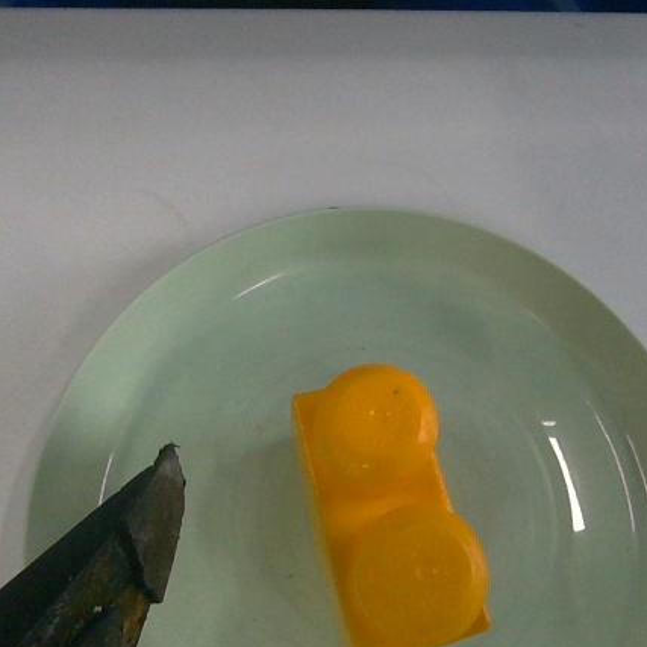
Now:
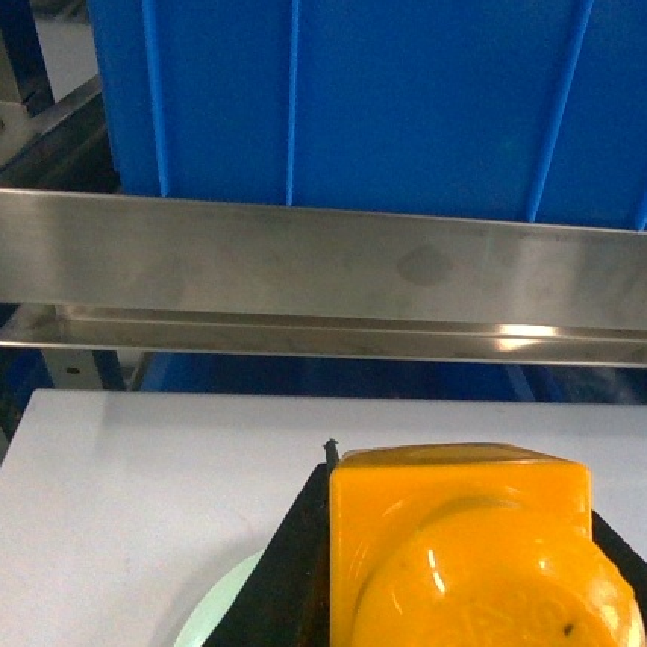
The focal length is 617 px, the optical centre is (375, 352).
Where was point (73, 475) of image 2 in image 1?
out of view
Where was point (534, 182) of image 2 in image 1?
out of view
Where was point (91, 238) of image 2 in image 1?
out of view
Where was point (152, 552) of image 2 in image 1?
[4, 270]
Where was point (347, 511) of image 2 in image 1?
moved
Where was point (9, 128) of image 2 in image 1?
out of view
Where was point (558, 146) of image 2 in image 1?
out of view
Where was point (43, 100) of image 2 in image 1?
out of view
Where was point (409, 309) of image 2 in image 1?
out of view
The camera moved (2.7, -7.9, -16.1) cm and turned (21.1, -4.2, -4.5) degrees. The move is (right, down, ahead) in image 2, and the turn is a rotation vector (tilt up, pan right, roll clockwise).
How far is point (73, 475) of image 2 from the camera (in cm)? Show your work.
Same point in image 1: out of view, so can't triangulate
Estimated depth: about 39.4 cm
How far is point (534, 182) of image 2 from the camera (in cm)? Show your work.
Same point in image 1: out of view, so can't triangulate
Estimated depth: about 33.1 cm
